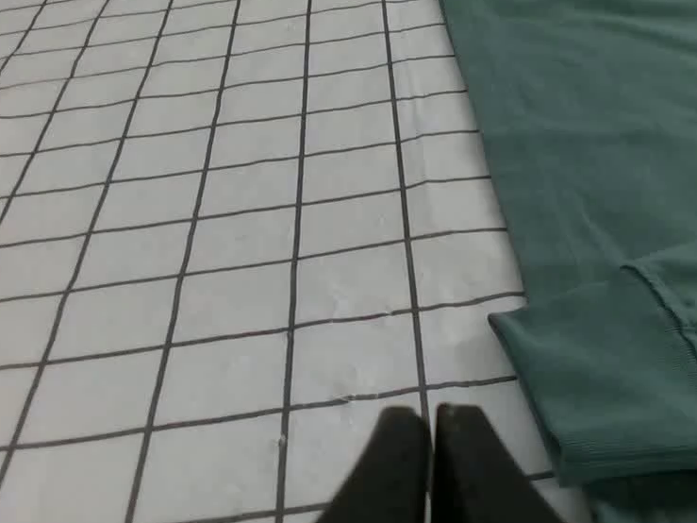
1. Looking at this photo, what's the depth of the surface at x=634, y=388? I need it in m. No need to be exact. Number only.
0.26
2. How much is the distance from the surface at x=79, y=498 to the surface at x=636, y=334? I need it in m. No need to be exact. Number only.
0.19
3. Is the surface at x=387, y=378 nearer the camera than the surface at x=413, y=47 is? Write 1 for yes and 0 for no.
1
